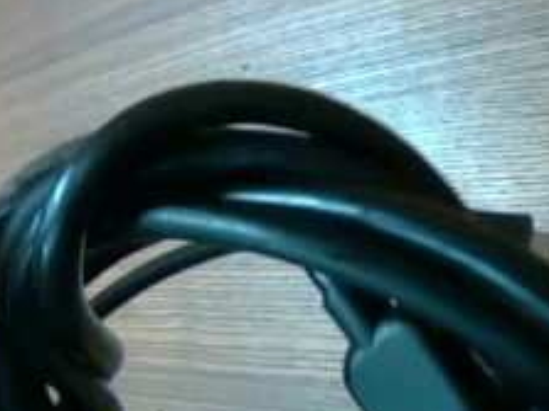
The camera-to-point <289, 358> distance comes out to 30.8 centimeters.
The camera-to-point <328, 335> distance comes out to 29.5 centimeters.
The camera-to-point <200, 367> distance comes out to 34.4 centimeters.
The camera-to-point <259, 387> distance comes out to 31.9 centimeters.
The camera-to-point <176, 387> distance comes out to 35.4 centimeters.
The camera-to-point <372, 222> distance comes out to 9.0 centimeters.
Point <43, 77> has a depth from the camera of 43.5 centimeters.
